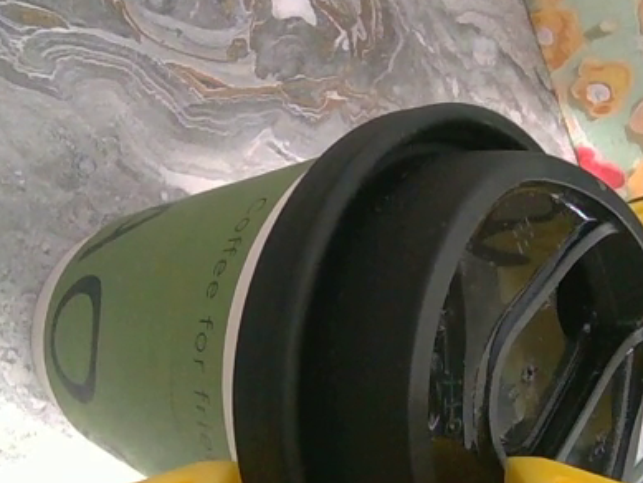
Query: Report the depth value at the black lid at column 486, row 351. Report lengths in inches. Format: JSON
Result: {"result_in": 3.7}
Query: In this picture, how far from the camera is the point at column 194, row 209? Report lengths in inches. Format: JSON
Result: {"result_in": 4.9}
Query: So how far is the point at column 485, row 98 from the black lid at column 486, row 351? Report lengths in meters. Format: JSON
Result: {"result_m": 0.255}
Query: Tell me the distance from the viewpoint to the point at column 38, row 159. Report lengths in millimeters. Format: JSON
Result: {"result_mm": 169}
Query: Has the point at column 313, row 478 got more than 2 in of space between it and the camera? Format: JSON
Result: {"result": true}
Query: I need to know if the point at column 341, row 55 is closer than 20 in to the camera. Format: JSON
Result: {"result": true}
